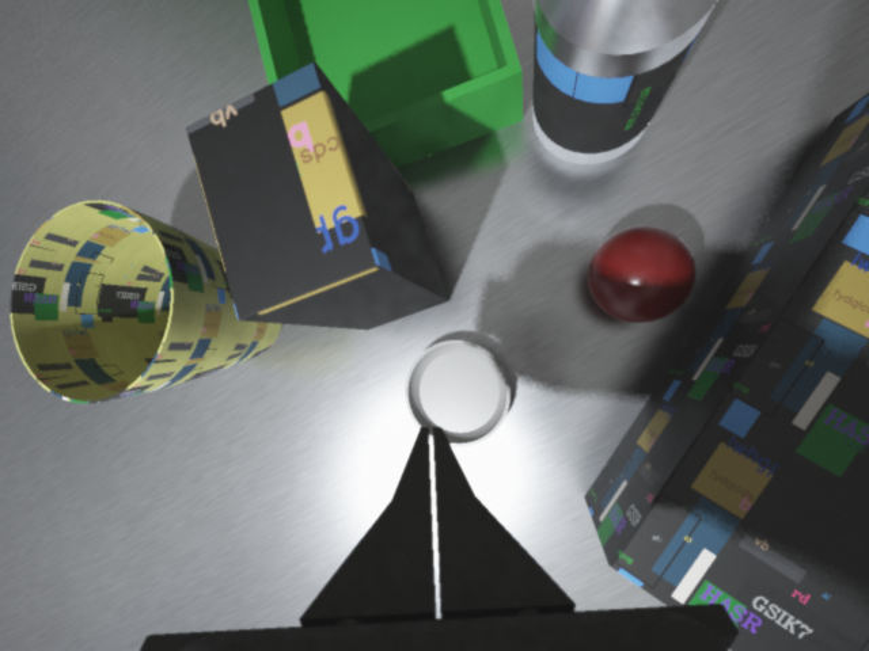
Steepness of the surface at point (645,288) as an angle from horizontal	24 degrees
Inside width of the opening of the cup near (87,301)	9 centimetres
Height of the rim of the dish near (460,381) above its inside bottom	1 centimetre
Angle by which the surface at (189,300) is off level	87 degrees
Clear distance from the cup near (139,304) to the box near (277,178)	4 centimetres
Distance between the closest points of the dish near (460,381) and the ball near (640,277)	6 centimetres
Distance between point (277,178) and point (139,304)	18 centimetres
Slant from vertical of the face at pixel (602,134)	0 degrees
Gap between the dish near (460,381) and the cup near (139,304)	10 centimetres
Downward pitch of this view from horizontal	77 degrees
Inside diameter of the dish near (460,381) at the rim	6 centimetres
